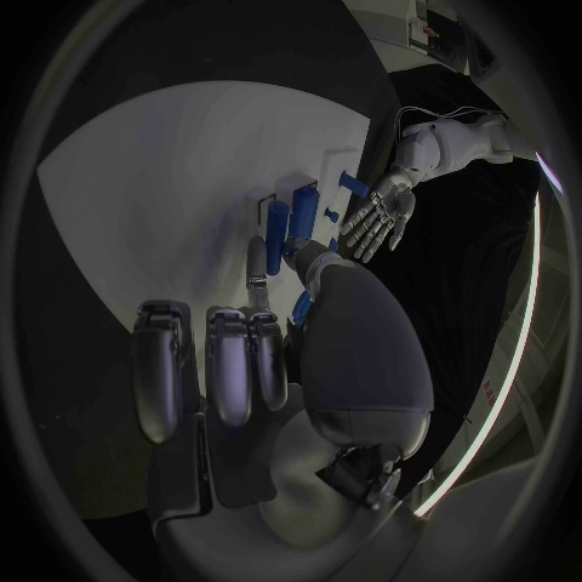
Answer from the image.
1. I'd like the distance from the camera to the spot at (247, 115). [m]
0.098 m, roughly.
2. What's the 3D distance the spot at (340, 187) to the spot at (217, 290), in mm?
It's about 276 mm.
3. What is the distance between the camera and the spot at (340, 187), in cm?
Its depth is about 29.2 cm.
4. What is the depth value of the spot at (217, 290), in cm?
The spot at (217, 290) sits about 17.3 cm away.
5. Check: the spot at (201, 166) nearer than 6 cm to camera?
no
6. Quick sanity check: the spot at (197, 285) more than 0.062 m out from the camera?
yes
